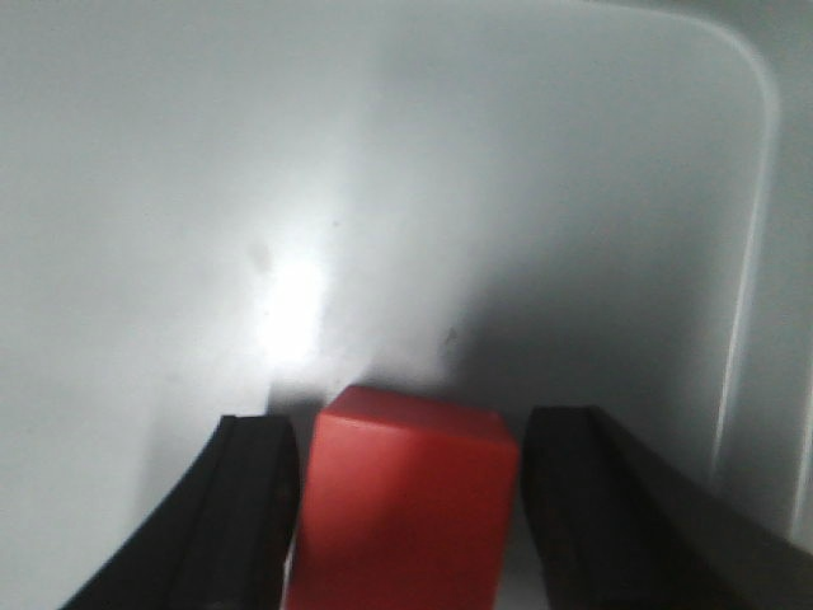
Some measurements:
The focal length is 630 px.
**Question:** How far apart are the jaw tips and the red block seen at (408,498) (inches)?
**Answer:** 0.7 inches

